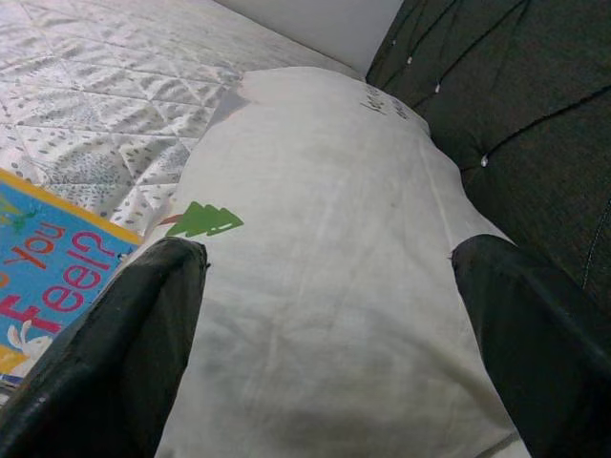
Depth estimate for the point at [319, 382], please. Use centimetres.
Answer: roughly 21.7 centimetres
In this image, which is closer: the pillow near [335, 266] or the point at [279, 151]?
Answer: the pillow near [335, 266]
What's the depth of the point at [134, 323] in this frame, in centimetres?
Answer: roughly 6.1 centimetres
